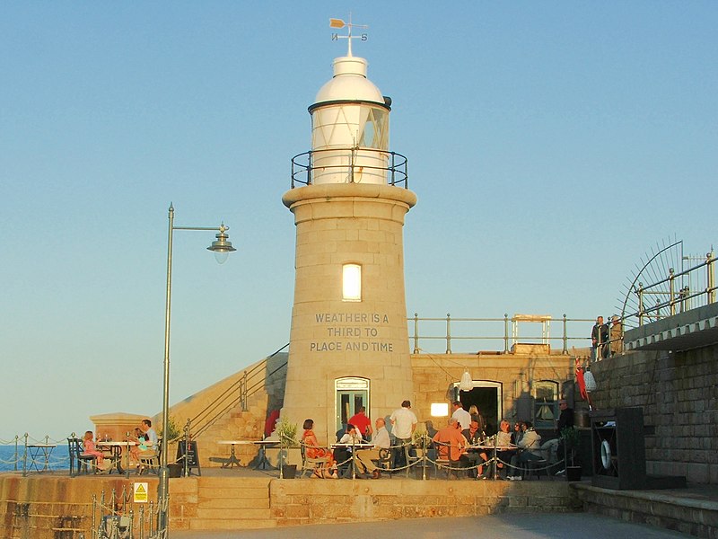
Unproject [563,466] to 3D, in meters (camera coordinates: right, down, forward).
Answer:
(4.09, 3.95, 22.56)

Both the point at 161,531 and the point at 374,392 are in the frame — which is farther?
the point at 374,392

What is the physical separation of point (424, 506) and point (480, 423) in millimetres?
5261

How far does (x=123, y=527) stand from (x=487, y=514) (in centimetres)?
756

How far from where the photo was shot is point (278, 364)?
1146 inches

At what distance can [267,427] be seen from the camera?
86.5 ft

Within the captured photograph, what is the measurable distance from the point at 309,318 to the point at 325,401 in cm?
192

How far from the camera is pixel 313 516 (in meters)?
20.2

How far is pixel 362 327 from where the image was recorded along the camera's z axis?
82.9 ft

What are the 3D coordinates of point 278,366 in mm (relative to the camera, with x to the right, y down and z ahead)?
(-2067, 2506, 28984)

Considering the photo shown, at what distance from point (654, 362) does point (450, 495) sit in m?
4.68

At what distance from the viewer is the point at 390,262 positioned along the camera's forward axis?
25859 mm

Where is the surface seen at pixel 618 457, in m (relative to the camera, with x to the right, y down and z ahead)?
(4.22, 3.06, 18.31)

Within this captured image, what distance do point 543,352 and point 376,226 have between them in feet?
19.1

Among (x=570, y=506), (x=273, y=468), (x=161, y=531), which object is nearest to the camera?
(x=161, y=531)

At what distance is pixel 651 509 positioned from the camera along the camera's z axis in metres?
17.0

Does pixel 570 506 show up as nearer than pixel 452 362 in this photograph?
Yes

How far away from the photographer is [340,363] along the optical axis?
25.1 m

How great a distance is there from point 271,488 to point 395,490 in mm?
2241

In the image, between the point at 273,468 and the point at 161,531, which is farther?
the point at 273,468

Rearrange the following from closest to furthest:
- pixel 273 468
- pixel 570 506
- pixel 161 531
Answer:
pixel 161 531
pixel 570 506
pixel 273 468

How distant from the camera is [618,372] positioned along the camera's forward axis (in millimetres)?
23328

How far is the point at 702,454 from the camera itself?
19031 millimetres
